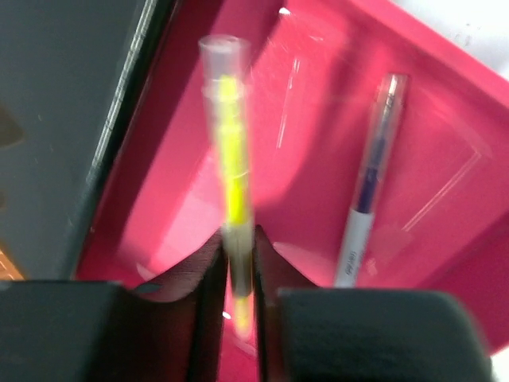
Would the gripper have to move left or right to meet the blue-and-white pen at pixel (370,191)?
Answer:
right
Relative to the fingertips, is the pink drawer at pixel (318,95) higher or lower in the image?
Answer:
higher
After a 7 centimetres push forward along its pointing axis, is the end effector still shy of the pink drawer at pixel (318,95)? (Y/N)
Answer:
N
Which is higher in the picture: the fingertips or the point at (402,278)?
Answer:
the fingertips
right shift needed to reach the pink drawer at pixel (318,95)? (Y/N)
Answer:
Y
